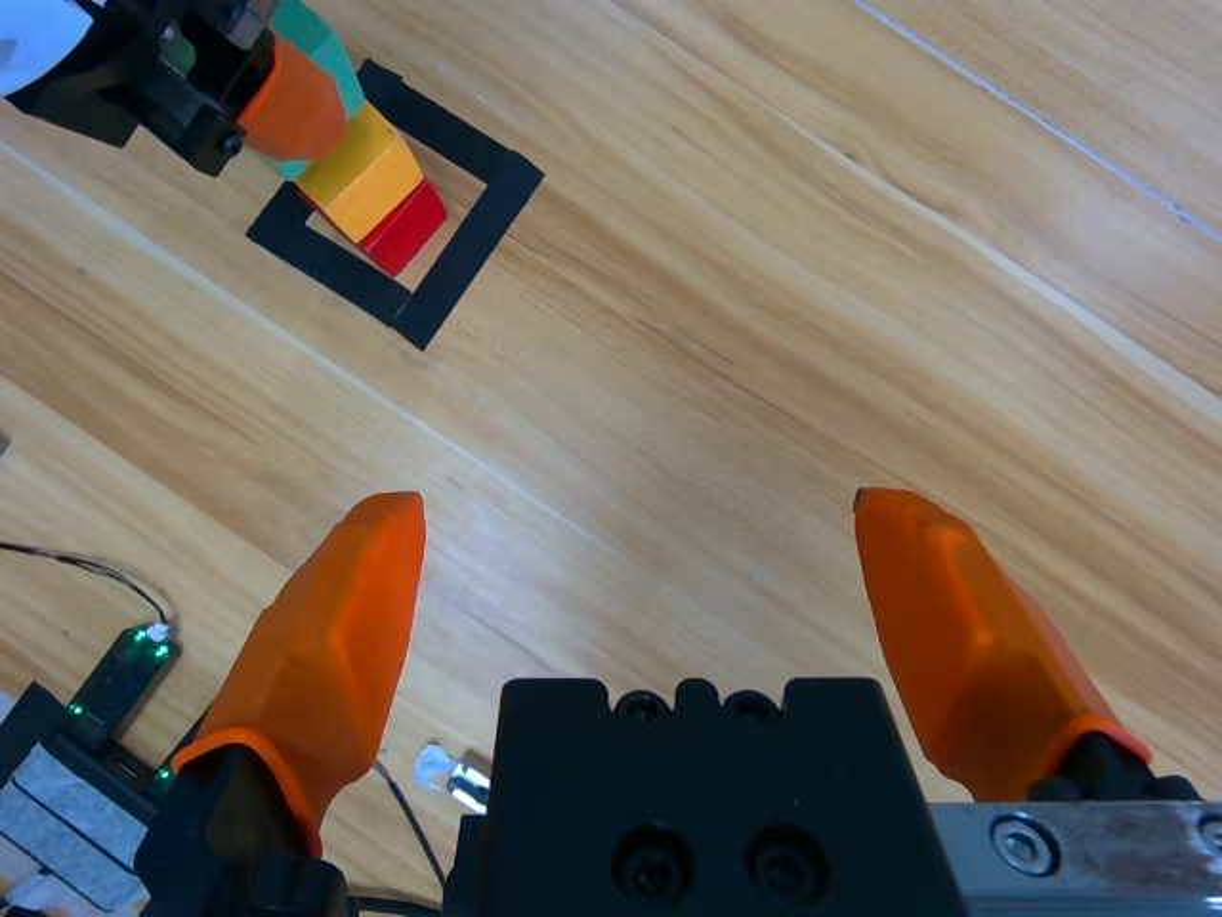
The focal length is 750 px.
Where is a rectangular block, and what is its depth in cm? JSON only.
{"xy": [417, 218], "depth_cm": 33.0}
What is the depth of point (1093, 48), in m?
0.36
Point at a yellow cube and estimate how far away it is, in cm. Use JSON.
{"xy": [358, 182], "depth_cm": 27.5}
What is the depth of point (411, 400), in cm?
35.0
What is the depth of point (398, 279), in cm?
35.1
